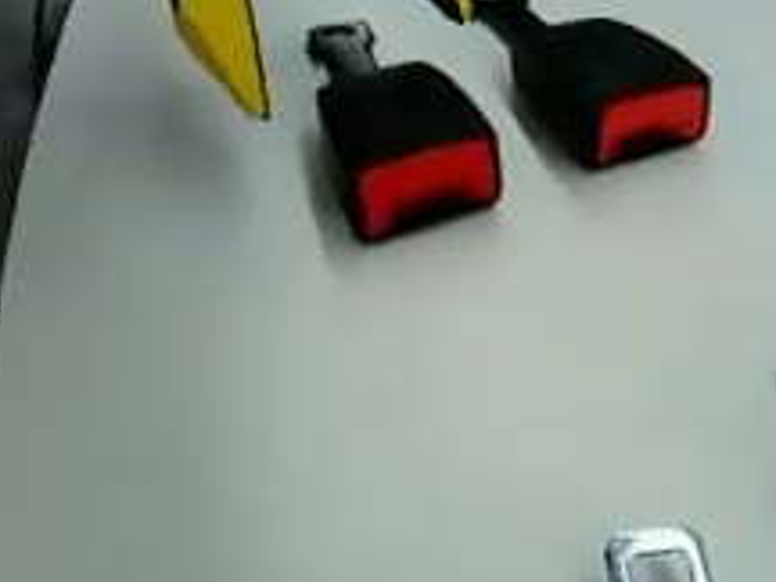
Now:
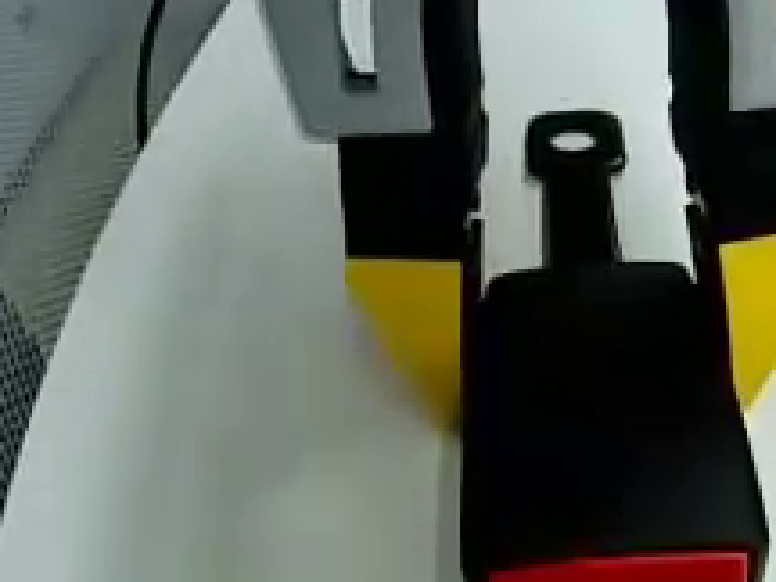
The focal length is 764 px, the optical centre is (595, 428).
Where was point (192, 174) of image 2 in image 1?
[84, 116]
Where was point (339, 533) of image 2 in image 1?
[245, 240]
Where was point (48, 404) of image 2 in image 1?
[12, 260]
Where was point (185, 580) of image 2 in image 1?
[148, 293]
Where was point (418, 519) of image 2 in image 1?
[293, 220]
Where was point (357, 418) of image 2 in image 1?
[242, 190]
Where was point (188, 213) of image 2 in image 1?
[90, 135]
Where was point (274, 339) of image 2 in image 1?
[176, 173]
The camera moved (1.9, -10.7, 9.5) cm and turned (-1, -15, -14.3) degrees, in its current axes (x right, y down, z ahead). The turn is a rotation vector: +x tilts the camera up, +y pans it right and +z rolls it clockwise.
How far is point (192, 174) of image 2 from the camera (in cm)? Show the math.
Match in image 1: (84, 116)
Lens distortion: too large to triangulate
Estimated depth ≈ 21.7 cm
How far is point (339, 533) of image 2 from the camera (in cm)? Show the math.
Match in image 1: (245, 240)
Lens distortion: too large to triangulate
Estimated depth ≈ 15.2 cm
